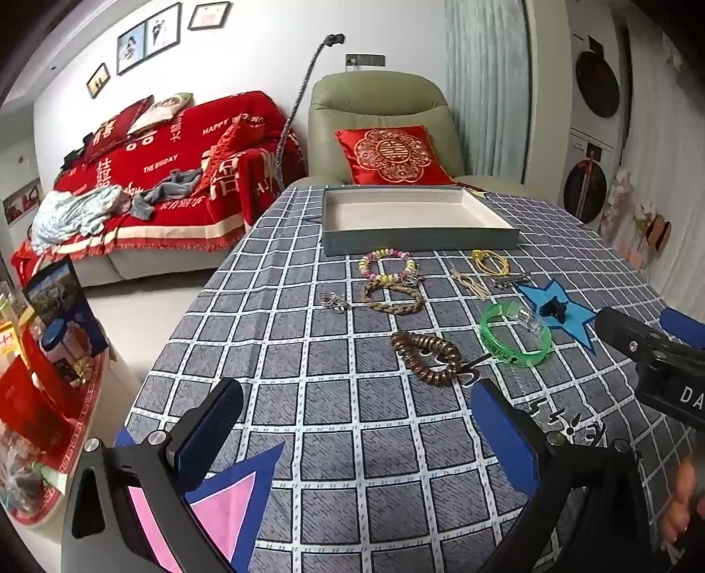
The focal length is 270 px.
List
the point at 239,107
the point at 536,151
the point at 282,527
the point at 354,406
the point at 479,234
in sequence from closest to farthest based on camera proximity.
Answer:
the point at 282,527 < the point at 354,406 < the point at 479,234 < the point at 536,151 < the point at 239,107

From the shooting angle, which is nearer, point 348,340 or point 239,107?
point 348,340

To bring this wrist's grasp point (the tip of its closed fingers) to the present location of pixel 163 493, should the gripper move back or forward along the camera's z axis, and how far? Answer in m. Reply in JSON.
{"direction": "back", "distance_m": 0.090}

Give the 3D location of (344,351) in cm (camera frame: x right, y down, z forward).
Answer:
(-0.9, 4.2, 22.5)

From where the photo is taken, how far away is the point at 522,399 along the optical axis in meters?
0.18

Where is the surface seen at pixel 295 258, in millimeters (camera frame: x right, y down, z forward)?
(-80, -57, 355)

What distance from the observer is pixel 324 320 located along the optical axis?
0.841 feet

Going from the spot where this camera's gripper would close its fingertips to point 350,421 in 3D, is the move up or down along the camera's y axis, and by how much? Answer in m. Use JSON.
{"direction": "down", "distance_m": 0.048}

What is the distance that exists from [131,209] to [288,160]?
2.983ft

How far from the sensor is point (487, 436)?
8.6 cm

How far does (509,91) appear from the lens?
0.79m

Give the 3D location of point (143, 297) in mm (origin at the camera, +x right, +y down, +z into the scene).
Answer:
(-1224, -24, 1219)

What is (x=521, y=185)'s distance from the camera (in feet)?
3.00

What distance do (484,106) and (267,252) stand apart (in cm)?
134.2

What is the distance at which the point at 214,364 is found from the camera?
21.6cm

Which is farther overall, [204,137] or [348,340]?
[204,137]

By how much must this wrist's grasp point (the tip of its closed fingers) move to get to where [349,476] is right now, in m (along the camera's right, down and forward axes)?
(-0.003, 0.073, 0.012)

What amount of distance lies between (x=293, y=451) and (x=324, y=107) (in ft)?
4.56

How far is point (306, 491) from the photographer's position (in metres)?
0.13

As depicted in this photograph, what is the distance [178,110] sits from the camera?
3.806 feet

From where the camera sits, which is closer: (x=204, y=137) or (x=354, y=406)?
(x=354, y=406)

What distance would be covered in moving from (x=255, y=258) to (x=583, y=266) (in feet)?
1.72

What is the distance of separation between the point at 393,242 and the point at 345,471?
0.28 m

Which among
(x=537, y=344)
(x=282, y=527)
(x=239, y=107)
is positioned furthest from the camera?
(x=239, y=107)

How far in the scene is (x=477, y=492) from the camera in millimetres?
126

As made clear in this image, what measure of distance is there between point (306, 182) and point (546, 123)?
1153 millimetres

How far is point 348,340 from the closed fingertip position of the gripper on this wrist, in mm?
105
